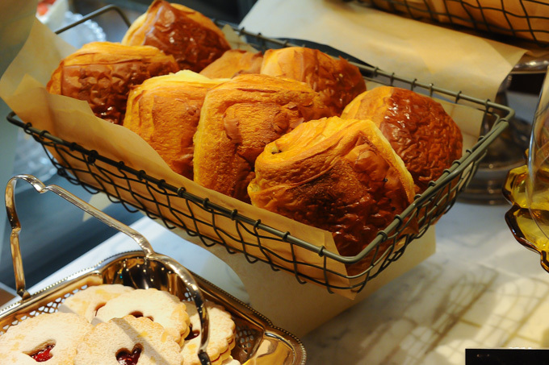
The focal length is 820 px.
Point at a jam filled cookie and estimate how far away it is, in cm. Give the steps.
Position in the image: (149, 309)
Edge pixels: (100, 308), (188, 317)
Size in pixels = sqrt((188 - 100)^2 + (317 - 308)^2) = 88 px
Physical size: about 6.6 cm
Depth = focal length * physical size / size in pixels = 820 * 6.6 / 88 = 61.5 cm
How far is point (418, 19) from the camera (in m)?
0.807
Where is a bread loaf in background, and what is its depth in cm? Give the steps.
Position in the image: (333, 181)
Edge pixels: (256, 160), (411, 201)
Size in pixels = sqrt((411 - 256)^2 + (201 - 160)^2) = 160 px
Physical size: about 11.2 cm
Depth = focal length * physical size / size in pixels = 820 * 11.2 / 160 = 57.4 cm
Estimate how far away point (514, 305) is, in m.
0.690
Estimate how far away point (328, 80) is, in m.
0.683
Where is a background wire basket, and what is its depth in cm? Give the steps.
Position in the image: (249, 226)
Edge pixels: (60, 174), (467, 182)
Size in pixels = sqrt((467 - 60)^2 + (182 - 174)^2) = 407 px
Physical size: about 31.5 cm
Depth = focal length * physical size / size in pixels = 820 * 31.5 / 407 = 63.5 cm
